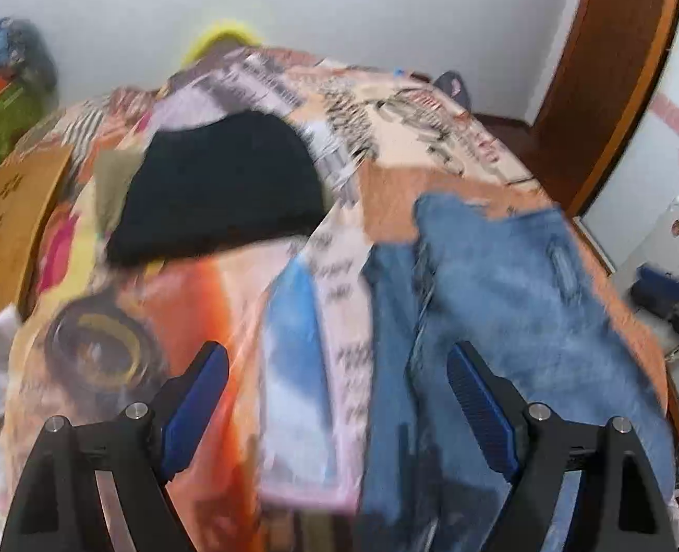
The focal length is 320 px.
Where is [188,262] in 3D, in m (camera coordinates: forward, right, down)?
(0.295, -0.150, -0.012)

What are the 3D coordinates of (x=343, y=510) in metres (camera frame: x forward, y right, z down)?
(0.156, 0.003, 0.143)

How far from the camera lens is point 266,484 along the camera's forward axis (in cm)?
17.2

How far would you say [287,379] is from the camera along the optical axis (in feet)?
0.72

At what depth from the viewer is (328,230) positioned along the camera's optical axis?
325mm

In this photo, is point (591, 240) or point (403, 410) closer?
point (403, 410)

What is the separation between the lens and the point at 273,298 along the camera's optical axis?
0.875ft

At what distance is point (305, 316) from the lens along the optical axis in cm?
25.5

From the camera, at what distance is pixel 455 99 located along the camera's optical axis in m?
1.44

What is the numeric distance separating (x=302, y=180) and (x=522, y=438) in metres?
0.34

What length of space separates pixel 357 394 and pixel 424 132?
0.42 meters

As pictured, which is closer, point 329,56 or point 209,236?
point 209,236

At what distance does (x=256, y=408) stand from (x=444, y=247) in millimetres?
173

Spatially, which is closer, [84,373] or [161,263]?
[84,373]

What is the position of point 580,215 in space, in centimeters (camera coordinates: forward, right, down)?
(118.6, 114.3, -27.0)

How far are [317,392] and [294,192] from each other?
0.22m

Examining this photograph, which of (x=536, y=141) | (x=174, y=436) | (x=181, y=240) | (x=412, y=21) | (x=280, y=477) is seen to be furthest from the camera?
(x=536, y=141)

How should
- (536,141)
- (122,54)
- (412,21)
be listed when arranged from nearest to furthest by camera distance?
(122,54)
(412,21)
(536,141)

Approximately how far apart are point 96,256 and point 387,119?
0.50 meters

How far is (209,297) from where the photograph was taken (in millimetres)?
277

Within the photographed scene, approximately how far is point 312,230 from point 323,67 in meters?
0.53

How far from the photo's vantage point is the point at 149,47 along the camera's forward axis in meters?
0.95

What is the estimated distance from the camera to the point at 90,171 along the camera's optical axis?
56.9 centimetres
